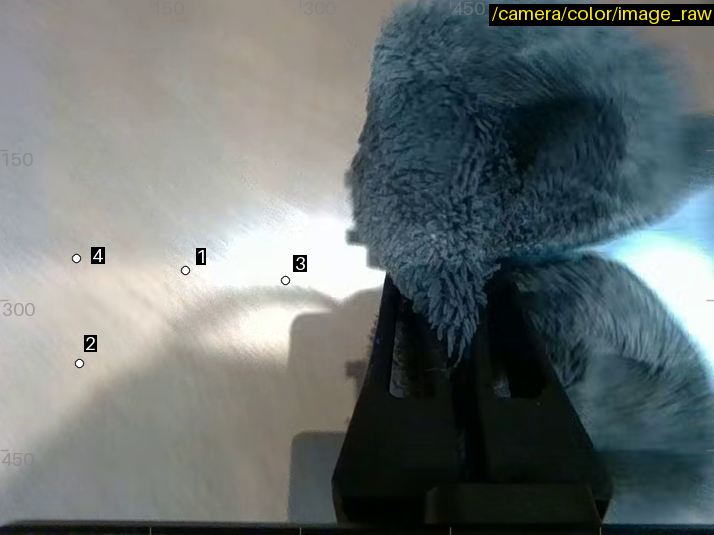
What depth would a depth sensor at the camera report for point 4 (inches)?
6.9

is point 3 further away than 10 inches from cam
nope

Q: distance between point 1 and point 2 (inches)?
1.8

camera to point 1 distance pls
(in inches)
6.8

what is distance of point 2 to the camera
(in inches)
6.6

